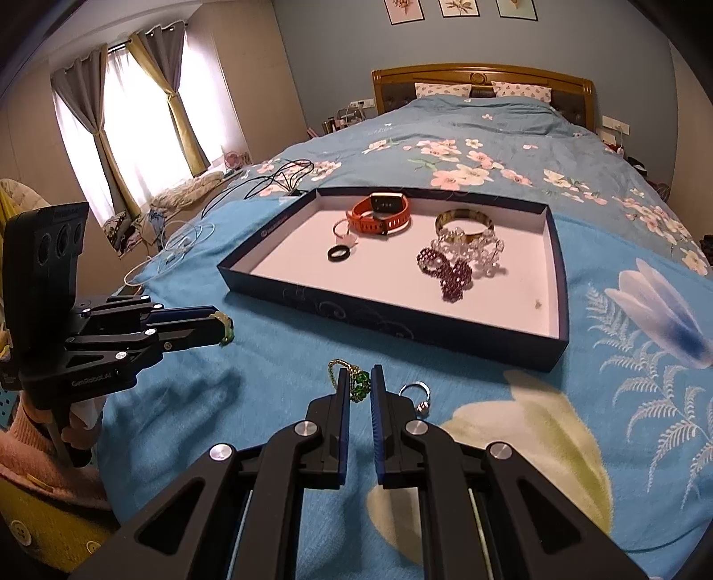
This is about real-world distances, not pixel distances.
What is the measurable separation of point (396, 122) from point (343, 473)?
65.44 inches

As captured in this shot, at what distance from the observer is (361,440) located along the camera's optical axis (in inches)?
5.48

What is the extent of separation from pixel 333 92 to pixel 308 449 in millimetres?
2933

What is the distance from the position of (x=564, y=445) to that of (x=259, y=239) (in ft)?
1.08

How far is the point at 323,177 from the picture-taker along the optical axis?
82.4 cm

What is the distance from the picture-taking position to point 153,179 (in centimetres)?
170.3

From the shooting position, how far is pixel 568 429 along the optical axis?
10.8 centimetres

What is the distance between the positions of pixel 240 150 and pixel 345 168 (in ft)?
7.03

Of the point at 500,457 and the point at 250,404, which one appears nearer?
the point at 500,457

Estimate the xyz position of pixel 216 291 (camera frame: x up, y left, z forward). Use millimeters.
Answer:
(19, 156, 273)

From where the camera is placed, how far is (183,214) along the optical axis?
1.75 m

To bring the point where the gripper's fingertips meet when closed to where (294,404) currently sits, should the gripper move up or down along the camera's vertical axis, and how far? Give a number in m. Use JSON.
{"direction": "down", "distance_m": 0.024}

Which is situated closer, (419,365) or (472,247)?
(419,365)

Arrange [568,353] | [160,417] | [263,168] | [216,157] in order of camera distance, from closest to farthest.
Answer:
1. [568,353]
2. [160,417]
3. [263,168]
4. [216,157]

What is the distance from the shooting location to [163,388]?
0.620 ft

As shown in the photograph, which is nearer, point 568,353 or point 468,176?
point 568,353

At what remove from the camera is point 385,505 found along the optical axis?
0.363 ft

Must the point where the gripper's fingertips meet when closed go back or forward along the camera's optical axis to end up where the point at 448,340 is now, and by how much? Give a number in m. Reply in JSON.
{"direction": "forward", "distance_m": 0.032}

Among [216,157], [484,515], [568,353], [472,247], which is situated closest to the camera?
[484,515]

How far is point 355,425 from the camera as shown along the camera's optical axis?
0.15 m

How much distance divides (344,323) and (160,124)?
2.73 m

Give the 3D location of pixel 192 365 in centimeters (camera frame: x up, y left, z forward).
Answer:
(-4.9, 14.3, 20.2)

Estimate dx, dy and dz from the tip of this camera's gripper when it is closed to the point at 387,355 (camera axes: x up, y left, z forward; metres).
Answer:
(0.006, -0.018, 0.047)

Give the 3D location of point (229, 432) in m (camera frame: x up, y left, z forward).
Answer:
(-0.082, 0.085, 0.154)

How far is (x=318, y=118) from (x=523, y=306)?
9.849 ft

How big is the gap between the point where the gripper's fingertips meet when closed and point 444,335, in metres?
0.06

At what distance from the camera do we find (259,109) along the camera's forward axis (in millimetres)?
1938
